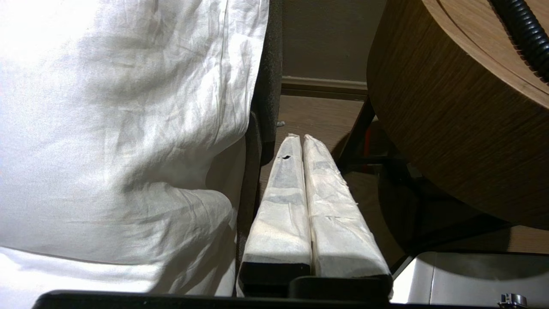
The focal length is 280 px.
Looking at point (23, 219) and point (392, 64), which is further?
point (392, 64)

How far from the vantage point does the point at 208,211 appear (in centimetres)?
22.6

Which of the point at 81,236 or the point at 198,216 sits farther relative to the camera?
the point at 198,216

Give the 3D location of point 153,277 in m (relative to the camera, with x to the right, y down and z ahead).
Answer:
(-0.082, 0.076, 0.176)

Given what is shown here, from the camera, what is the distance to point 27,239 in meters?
0.147

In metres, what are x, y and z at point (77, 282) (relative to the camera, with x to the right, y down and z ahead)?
(-0.126, 0.077, 0.168)

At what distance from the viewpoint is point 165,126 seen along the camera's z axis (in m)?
0.179

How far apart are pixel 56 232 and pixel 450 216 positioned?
846mm

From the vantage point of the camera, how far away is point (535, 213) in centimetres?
27.8

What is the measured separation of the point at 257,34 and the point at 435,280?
53.0 cm

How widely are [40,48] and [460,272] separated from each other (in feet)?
2.150

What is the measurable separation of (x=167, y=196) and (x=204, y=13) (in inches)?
5.82

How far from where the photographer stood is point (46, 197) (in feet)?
0.455

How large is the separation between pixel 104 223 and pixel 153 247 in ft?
0.111

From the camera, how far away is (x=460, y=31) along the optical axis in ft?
0.741

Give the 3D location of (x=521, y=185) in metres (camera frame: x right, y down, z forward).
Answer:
(0.223, 0.024, 0.254)

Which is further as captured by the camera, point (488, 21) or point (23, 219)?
point (488, 21)

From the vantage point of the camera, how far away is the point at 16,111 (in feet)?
0.430

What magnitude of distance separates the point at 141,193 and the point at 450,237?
575 millimetres

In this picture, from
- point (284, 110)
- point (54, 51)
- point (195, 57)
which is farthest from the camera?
point (284, 110)

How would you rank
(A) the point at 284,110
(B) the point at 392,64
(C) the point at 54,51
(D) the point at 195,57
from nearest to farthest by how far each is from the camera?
1. (C) the point at 54,51
2. (D) the point at 195,57
3. (B) the point at 392,64
4. (A) the point at 284,110

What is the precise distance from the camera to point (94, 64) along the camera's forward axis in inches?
5.75

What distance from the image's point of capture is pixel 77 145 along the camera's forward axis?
14.0 cm
